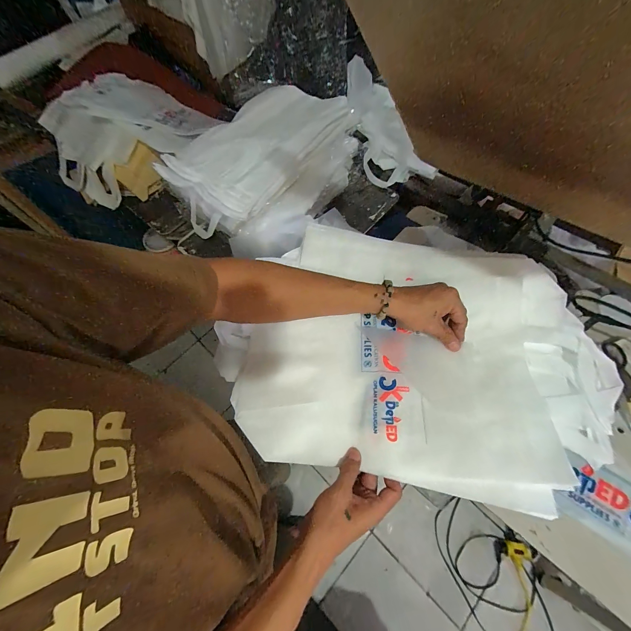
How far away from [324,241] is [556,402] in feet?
1.350

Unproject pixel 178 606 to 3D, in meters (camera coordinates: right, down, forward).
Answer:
(-0.117, 0.247, 0.237)

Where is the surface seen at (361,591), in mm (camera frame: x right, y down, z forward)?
(167, 1005, 1015)

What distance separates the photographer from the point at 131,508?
0.216 meters

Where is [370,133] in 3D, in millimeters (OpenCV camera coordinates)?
(166, -551, 846)

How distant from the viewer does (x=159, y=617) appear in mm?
220

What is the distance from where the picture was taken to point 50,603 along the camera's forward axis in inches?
6.26

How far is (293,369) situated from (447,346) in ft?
0.776

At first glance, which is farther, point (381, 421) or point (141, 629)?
point (381, 421)

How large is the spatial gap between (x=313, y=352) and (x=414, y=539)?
1.088 m

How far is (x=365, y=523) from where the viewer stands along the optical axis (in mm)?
320

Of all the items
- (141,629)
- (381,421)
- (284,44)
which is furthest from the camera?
(284,44)

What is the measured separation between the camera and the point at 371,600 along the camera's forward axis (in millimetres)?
1005

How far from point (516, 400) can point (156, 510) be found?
0.439 metres

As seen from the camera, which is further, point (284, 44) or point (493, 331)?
point (284, 44)

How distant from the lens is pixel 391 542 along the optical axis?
3.542 feet

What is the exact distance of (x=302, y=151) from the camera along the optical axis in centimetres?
65.1

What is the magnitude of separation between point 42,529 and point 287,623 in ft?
0.848

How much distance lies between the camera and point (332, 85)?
89.3 centimetres

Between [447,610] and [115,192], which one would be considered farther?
[447,610]

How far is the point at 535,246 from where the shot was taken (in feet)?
2.338

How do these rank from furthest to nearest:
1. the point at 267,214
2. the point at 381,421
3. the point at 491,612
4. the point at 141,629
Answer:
the point at 491,612, the point at 267,214, the point at 381,421, the point at 141,629

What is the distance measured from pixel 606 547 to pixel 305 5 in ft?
4.560
